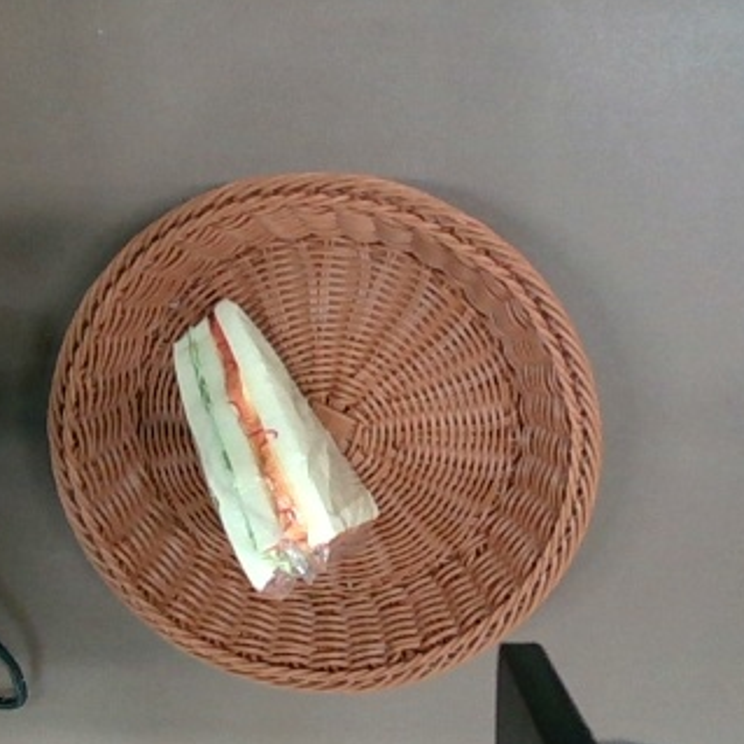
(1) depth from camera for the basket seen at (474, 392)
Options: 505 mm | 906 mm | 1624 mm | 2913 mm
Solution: 505 mm
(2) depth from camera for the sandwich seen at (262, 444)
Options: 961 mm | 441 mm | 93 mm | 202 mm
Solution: 441 mm
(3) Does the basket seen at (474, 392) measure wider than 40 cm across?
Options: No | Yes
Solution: No
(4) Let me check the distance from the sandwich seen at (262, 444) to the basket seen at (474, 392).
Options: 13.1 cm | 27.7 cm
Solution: 13.1 cm
